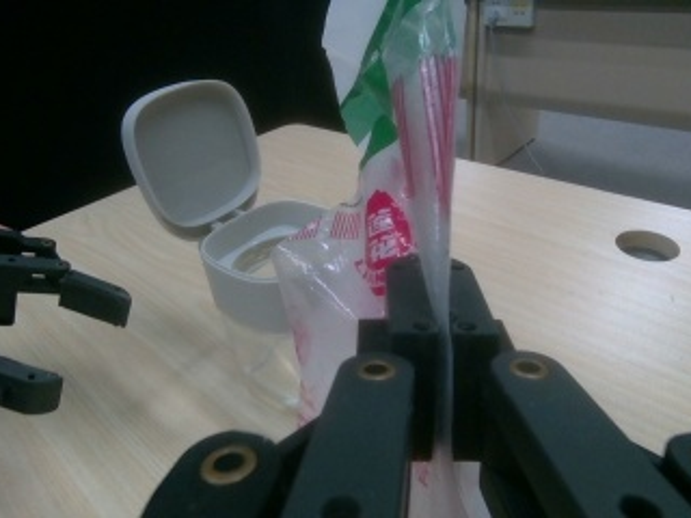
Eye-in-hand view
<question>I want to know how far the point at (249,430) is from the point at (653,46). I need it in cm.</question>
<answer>Approximately 152.9 centimeters</answer>
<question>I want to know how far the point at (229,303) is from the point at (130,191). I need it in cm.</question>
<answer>Approximately 41.0 centimeters</answer>
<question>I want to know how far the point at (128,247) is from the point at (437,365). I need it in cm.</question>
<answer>Approximately 46.8 centimeters</answer>
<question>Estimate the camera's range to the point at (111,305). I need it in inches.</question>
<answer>Approximately 11.4 inches</answer>
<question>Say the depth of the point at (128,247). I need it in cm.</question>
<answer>Approximately 48.4 centimeters</answer>
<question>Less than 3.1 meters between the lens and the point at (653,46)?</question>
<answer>Yes</answer>
